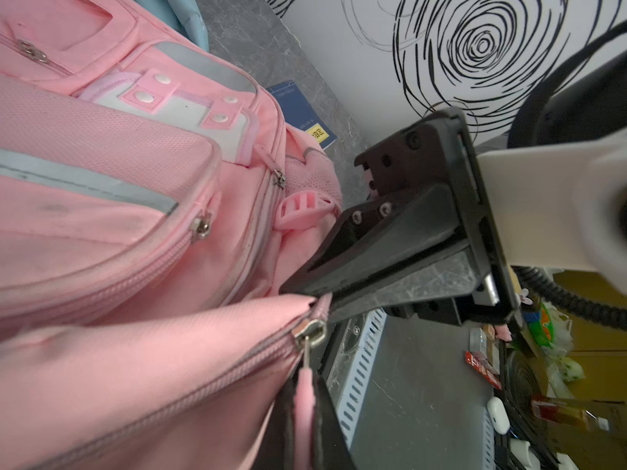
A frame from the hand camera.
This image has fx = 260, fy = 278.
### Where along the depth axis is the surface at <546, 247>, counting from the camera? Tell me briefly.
About 4.4 inches from the camera.

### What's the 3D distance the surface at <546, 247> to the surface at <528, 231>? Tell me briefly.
Around 0.3 inches.

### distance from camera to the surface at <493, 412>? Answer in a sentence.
The camera is 22.2 inches from the surface at <493, 412>.

